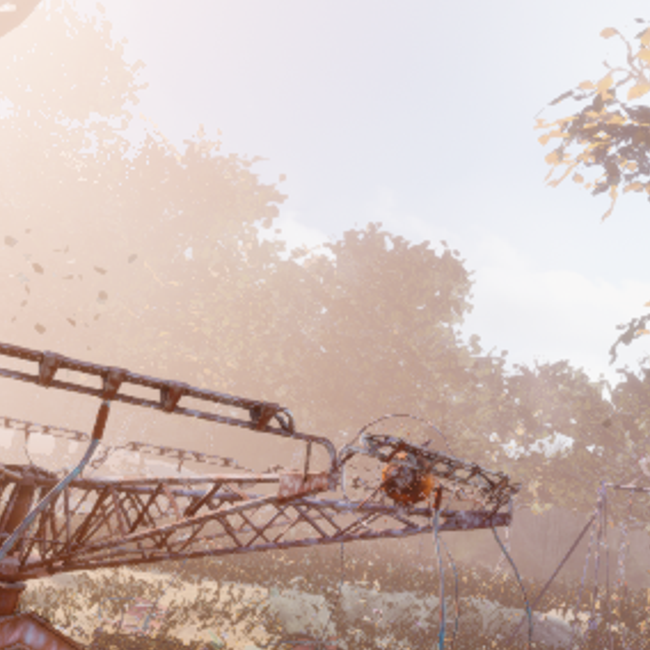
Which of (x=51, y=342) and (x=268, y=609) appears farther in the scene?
(x=51, y=342)

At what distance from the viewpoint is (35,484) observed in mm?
7854

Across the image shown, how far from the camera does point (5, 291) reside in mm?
61229

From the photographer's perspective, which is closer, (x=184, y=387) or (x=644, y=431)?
(x=184, y=387)

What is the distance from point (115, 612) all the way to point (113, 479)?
548 inches

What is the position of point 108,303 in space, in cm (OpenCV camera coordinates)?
(-1791, -208, 6420)

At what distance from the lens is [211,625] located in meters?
18.8

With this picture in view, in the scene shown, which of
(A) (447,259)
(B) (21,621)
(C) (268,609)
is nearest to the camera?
(B) (21,621)

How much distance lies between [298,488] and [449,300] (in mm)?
62388

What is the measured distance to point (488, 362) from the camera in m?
64.9

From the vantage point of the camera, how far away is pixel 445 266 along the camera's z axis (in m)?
63.7

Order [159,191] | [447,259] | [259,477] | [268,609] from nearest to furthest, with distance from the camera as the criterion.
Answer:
[259,477] → [268,609] → [447,259] → [159,191]

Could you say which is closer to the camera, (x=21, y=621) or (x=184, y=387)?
(x=184, y=387)

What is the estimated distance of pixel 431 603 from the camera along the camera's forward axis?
3018cm

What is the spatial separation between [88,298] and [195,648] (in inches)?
2041

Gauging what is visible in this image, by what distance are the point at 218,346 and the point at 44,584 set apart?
54.3 metres

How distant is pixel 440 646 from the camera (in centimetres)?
453

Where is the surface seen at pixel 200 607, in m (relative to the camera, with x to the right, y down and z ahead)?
(-3.16, 7.40, 20.41)

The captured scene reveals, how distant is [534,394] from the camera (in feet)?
224

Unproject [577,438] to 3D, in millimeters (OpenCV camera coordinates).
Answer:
(21792, 9545, 61368)

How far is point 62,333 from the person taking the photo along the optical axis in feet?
198

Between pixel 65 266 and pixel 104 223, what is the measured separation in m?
10.7

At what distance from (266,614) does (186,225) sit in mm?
54619
